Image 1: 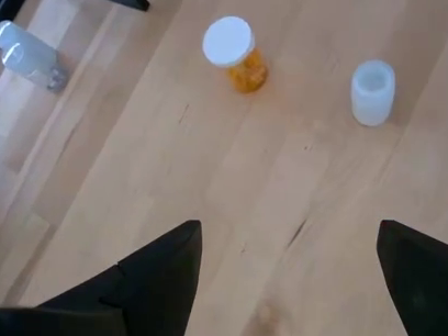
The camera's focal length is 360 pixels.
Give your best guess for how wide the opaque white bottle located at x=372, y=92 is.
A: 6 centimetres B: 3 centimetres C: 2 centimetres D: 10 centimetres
B
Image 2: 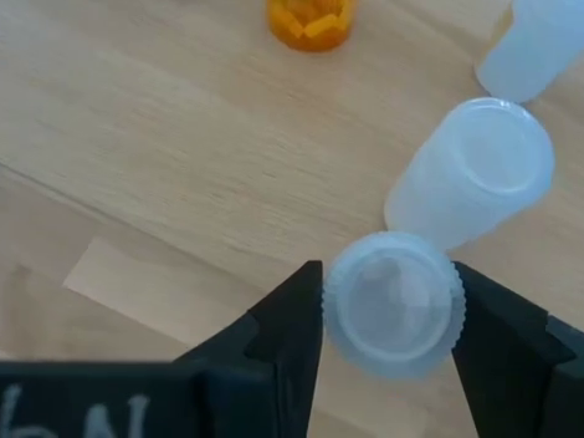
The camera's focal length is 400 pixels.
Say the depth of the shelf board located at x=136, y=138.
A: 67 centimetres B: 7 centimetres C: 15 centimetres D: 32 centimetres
C
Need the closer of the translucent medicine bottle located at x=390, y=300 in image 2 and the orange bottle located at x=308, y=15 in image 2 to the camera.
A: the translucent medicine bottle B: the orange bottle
A
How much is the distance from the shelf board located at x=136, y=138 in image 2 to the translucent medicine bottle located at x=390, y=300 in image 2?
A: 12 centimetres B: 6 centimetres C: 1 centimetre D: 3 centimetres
A
